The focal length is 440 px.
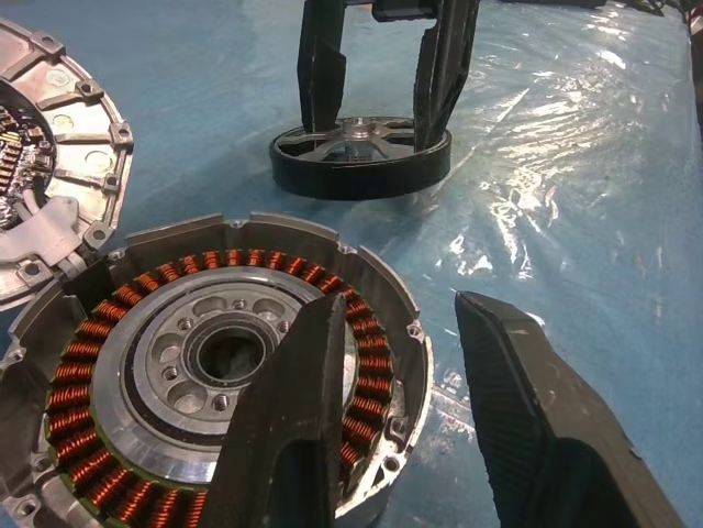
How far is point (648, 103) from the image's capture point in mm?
363

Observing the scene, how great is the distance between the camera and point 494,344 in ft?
0.24

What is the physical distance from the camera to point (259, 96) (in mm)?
294

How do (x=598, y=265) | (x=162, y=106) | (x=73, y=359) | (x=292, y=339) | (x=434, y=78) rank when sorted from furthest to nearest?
(x=162, y=106), (x=598, y=265), (x=434, y=78), (x=73, y=359), (x=292, y=339)

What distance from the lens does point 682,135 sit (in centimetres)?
32.4

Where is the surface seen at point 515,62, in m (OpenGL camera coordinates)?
(0.156, 0.193, -0.403)

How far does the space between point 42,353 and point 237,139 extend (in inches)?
6.81

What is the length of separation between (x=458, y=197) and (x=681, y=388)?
122 mm

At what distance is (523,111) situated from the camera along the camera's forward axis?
31.5cm

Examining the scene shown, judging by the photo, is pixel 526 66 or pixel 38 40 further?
pixel 526 66

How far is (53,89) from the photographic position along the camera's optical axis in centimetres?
12.4

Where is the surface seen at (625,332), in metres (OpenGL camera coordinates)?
(0.111, -0.026, -0.173)

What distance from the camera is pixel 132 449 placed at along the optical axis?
8.6 centimetres

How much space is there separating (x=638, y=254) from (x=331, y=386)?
0.21 meters

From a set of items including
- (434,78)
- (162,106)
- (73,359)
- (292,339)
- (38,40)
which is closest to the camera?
(292,339)

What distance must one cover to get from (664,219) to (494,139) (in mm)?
106

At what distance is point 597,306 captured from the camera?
0.18 meters

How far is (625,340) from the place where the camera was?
16.9 centimetres

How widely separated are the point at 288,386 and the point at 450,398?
88 mm

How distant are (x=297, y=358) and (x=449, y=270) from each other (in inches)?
4.90

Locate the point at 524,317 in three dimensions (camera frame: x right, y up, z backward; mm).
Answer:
(31, -9, -77)

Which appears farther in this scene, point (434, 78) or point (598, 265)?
point (598, 265)
